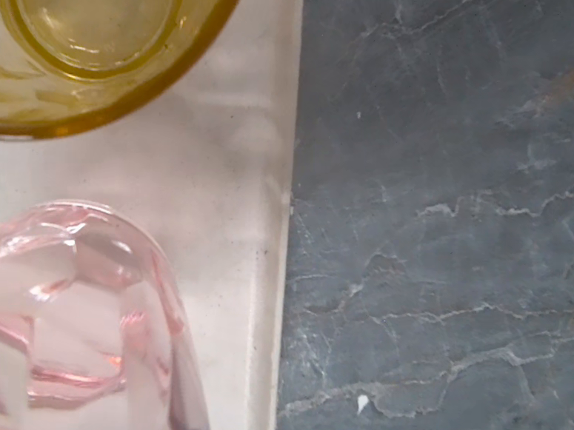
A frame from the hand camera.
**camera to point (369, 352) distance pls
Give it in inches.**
8.3 in

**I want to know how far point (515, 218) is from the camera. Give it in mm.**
211 mm

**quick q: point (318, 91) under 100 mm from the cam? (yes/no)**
no

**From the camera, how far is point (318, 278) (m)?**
0.198 m

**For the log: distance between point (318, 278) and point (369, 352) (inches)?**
1.4 in

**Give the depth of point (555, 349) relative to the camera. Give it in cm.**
22.8 cm

